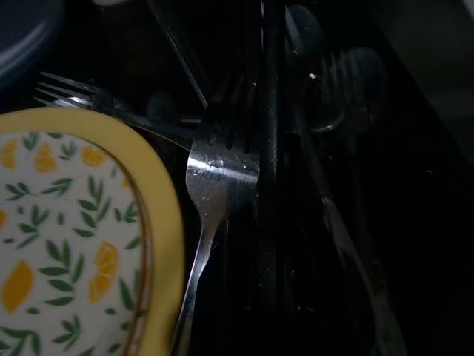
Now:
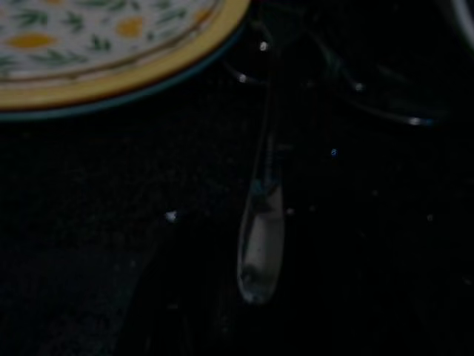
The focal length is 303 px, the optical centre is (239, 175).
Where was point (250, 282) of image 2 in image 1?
moved
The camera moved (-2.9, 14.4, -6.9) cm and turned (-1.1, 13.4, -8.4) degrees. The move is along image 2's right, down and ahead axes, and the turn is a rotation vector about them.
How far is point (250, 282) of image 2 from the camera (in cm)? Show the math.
In image 1: it moved, so can't triangulate
Estimated depth ≈ 8.7 cm
